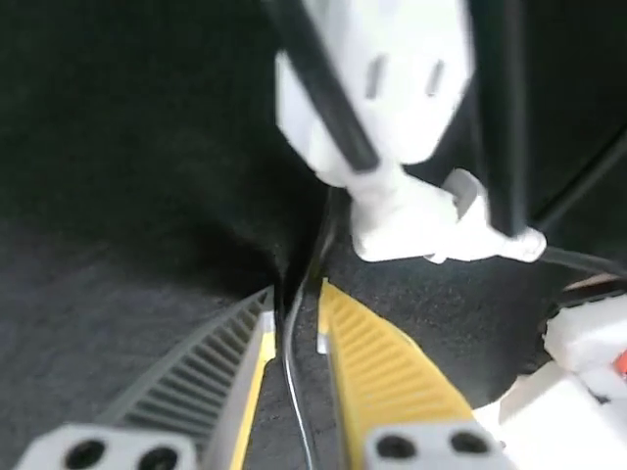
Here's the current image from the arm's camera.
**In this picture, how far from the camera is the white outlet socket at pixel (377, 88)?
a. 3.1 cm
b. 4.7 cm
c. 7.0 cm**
c

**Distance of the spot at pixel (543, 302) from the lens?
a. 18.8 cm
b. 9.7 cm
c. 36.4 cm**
a

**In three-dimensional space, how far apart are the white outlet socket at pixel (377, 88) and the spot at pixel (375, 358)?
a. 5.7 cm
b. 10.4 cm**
a

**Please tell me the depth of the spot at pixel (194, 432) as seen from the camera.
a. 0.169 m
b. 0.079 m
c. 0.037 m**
b

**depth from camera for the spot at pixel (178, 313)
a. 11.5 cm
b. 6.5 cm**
a

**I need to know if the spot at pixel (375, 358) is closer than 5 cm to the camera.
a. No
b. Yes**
a

